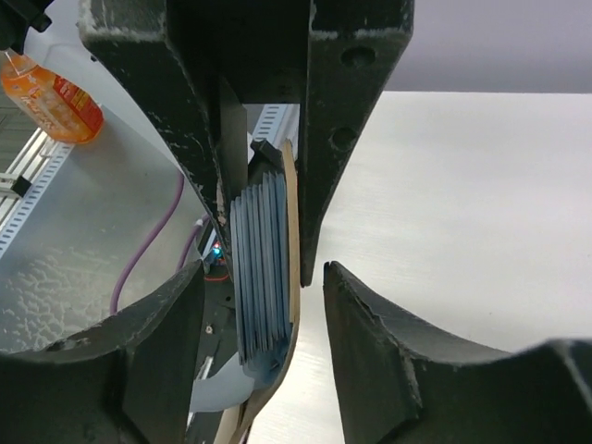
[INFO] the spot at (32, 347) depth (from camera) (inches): 19.3
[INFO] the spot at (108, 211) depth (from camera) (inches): 23.2
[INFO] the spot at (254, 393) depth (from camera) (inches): 5.2
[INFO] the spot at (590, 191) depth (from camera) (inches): 18.0
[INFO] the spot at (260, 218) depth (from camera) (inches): 5.4
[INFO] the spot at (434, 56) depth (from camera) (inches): 22.9
